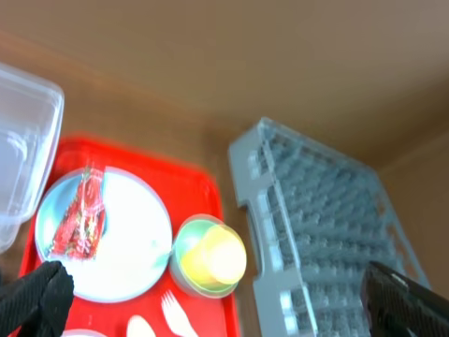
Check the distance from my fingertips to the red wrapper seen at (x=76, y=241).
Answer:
0.344 meters
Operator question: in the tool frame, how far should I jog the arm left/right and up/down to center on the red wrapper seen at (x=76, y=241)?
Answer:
Left: 0.178 meters, down: 0.179 meters
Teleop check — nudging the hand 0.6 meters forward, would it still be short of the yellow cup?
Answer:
No
